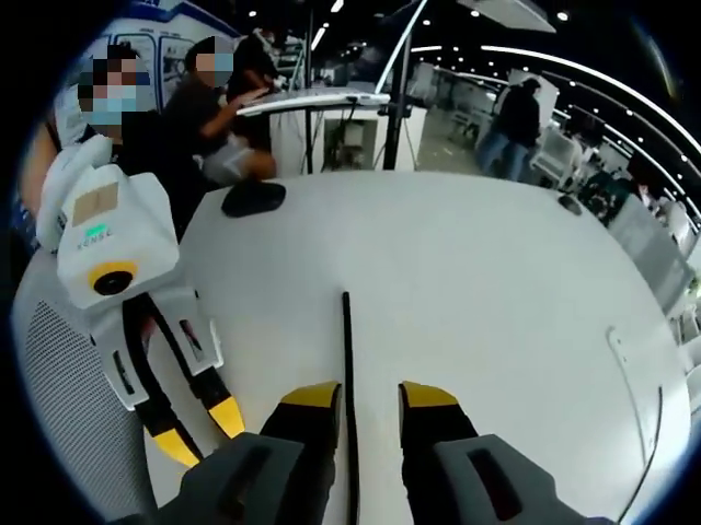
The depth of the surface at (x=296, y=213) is 30.8 cm.
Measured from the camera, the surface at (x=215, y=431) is 12.0 cm away.
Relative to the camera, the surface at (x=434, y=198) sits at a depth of 37.0 cm.
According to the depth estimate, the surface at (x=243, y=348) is 17.3 cm from the camera.
